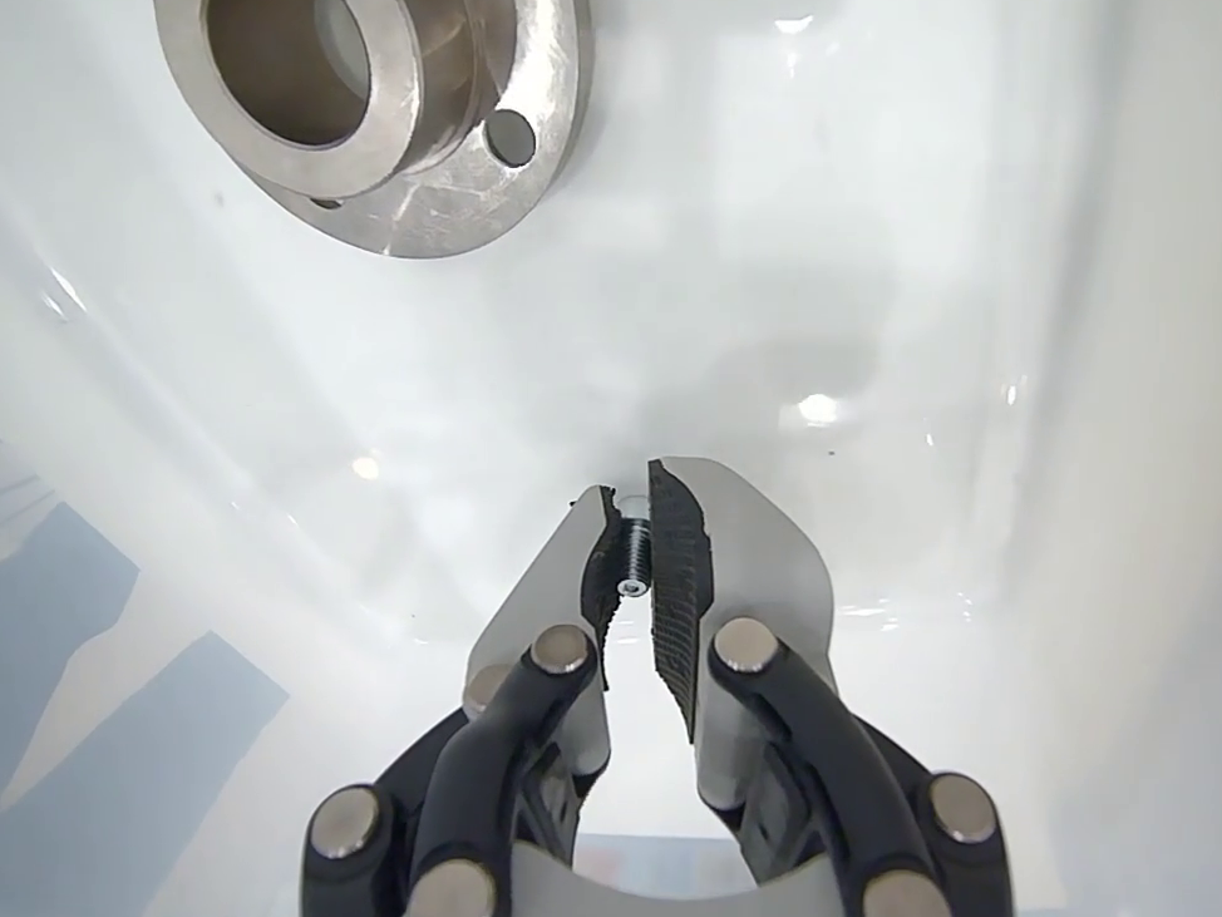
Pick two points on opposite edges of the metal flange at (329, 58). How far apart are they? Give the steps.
Physical size ~ 4.7 cm
Edges: (167, 58), (587, 58)
Size in the image = 587 - 167 = 420 px
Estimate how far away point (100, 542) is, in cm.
15.7
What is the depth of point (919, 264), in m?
0.09
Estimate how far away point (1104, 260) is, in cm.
9.0
